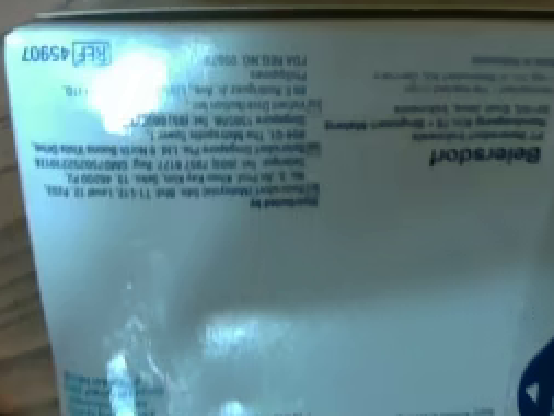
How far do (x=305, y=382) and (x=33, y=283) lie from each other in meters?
0.063

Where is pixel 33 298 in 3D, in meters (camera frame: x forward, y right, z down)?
(0.138, -0.047, 0.017)

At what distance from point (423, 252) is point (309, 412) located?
2.9cm

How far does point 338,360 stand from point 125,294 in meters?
0.030

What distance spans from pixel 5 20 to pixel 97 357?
5.9cm

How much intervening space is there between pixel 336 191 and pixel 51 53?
0.037 m

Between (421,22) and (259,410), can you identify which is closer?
(421,22)

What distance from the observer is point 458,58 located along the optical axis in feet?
0.269

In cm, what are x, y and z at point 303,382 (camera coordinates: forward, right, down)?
(10.0, 0.4, 2.4)

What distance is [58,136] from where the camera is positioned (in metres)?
0.084

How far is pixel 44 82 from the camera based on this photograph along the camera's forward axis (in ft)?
0.268

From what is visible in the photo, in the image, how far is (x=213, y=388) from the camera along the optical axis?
99mm

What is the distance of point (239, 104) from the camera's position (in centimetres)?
8.3

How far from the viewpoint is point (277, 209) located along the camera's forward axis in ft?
0.291

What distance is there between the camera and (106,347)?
9.6 cm

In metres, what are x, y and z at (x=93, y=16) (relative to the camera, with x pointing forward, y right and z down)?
(0.082, -0.021, -0.022)

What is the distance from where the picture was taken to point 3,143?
125 mm

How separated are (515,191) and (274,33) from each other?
36mm

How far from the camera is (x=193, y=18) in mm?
82
